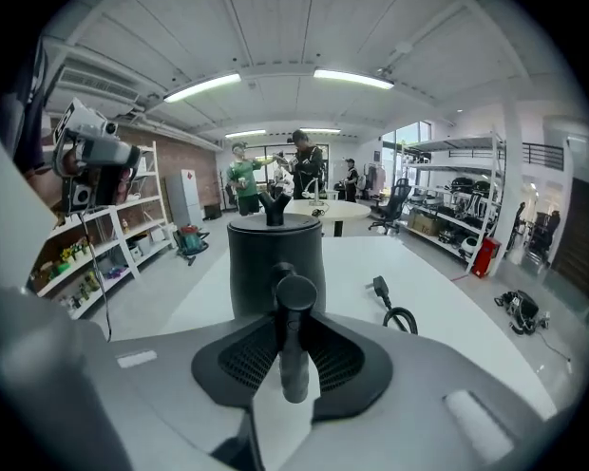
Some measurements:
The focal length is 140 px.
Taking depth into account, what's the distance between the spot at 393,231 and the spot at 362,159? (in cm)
377.1cm
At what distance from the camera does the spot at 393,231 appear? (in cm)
275.9cm
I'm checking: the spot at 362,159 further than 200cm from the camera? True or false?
true
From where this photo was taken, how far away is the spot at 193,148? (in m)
3.520m
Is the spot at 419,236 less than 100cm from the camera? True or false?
false
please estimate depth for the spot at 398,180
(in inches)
86.3in
